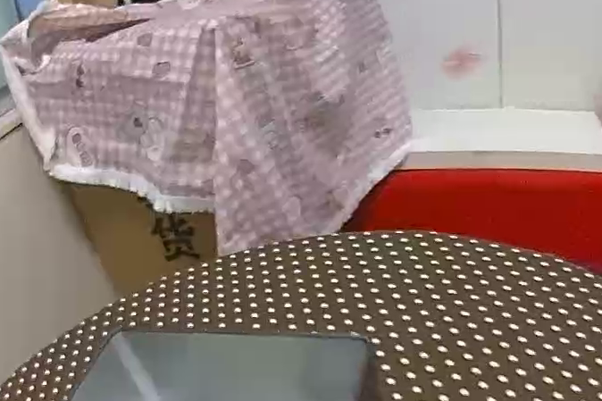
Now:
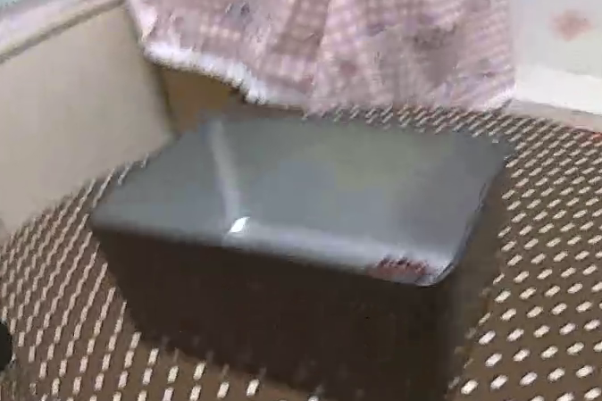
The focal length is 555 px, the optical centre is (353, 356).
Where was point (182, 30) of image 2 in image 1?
[82, 148]
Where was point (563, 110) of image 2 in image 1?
[463, 154]
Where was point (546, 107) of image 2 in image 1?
[446, 155]
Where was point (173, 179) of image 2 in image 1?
[95, 396]
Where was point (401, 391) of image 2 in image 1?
out of view
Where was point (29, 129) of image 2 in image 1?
out of view
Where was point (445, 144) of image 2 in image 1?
[318, 341]
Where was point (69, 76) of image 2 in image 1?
out of view
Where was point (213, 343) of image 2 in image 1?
out of view
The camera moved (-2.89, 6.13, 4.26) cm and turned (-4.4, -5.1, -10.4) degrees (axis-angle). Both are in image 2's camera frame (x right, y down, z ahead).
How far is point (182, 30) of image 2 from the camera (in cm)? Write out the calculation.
Match in image 1: (82, 148)
Lens distortion: too large to triangulate
Depth by eye ≈ 86.0 cm
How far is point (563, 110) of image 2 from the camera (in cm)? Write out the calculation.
Match in image 1: (463, 154)
Lens distortion: too large to triangulate
Depth by eye ≈ 114.3 cm
